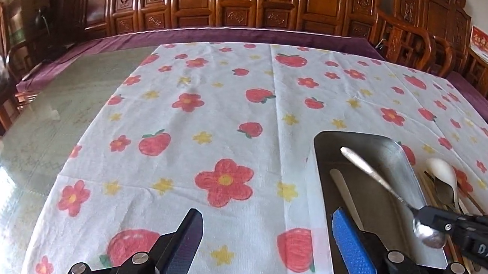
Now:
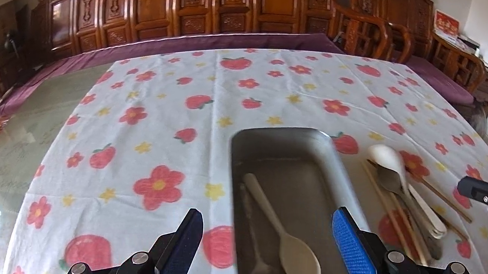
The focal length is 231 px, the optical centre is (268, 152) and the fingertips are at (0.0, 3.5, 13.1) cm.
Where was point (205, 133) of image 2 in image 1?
[271, 129]
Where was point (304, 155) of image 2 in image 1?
[374, 162]
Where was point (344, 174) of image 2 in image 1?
[416, 185]
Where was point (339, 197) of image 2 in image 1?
[411, 207]
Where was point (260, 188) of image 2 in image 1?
[348, 190]
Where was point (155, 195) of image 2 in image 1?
[222, 191]
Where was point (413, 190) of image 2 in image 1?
[462, 205]
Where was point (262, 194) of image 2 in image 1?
[350, 196]
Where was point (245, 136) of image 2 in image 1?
[325, 137]
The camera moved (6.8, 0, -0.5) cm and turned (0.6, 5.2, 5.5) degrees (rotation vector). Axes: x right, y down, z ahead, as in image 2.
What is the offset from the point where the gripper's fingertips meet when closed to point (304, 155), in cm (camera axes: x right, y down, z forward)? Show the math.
In image 1: (374, 162)
Lens distortion: too large to triangulate
Depth ~ 31.3 cm
Right of the camera = (x - centre x) * depth / focal length = (304 - 268) * 31.3 / 231 = 4.9 cm
Down from the camera = (y - centre y) * depth / focal length = (155 - 152) * 31.3 / 231 = 0.4 cm
From the fingertips = (right, down, depth) - fingertips = (4.9, 0.4, 31.3) - (0.0, 3.5, 13.1) = (4.9, -3.1, 18.2) cm
Between the fingers? no
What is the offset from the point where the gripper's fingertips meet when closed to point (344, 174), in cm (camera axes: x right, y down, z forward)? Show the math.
In image 1: (416, 185)
Lens distortion: too large to triangulate
Depth ~ 23.8 cm
Right of the camera ~ 8.2 cm
Down from the camera ~ 2.4 cm
From the fingertips = (right, down, depth) - fingertips = (8.2, 2.4, 23.8) - (0.0, 3.5, 13.1) = (8.2, -1.1, 10.7) cm
Between the fingers? no
